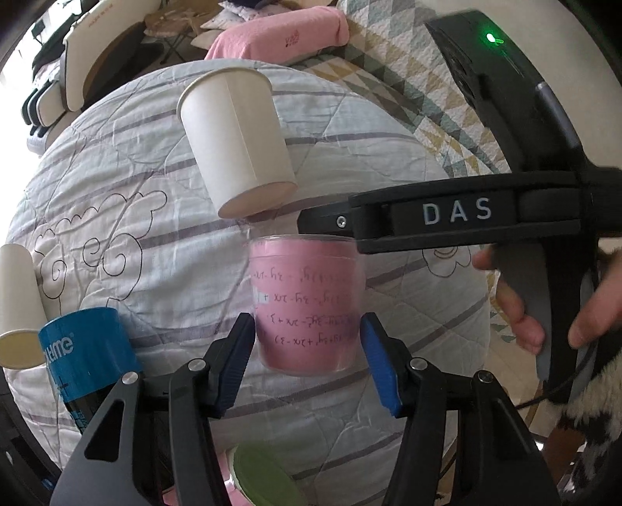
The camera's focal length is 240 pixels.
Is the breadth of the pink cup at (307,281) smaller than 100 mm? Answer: Yep.
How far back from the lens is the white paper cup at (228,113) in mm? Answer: Around 115 mm.
